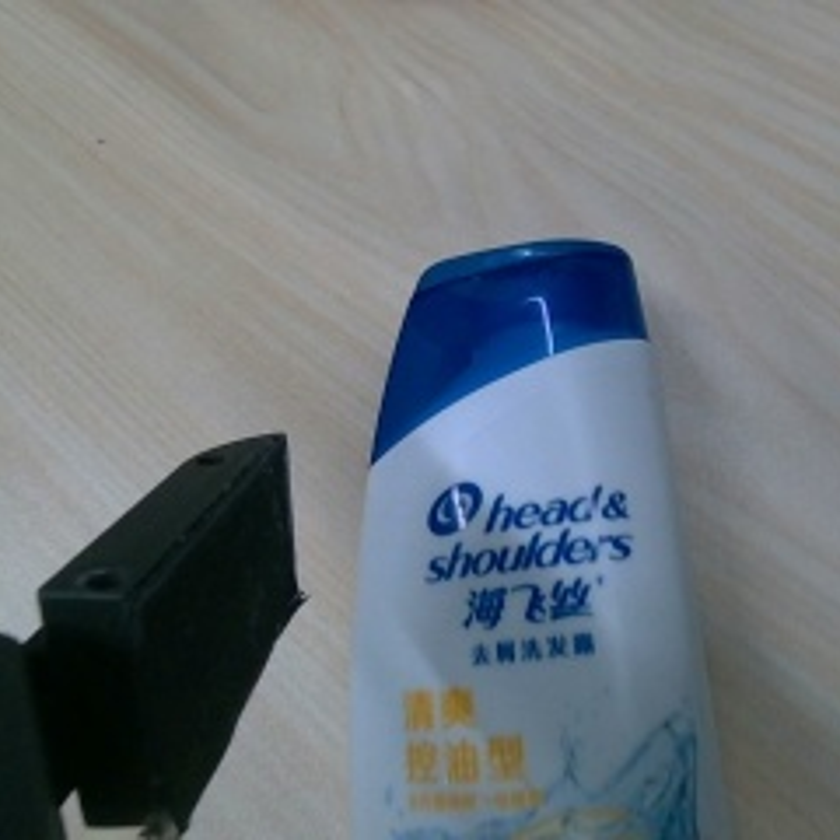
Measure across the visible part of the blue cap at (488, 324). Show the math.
Actual size ≈ 4.8 cm
Endpoints: (389, 370), (628, 261)
Apparent size = √((628 − 389)² + (370 − 261)²) = 263 px
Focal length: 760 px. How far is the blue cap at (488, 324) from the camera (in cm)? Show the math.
Depth = focal length × actual size ÷ apparent size = 760 × 4.8 ÷ 263 = 13.9 cm
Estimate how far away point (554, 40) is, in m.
0.19
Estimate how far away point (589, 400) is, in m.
0.12
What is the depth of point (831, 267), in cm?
16.6
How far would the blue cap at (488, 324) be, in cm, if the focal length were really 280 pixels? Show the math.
Depth = focal length × actual size ÷ apparent size = 280 × 4.8 ÷ 263 = 5.1 cm
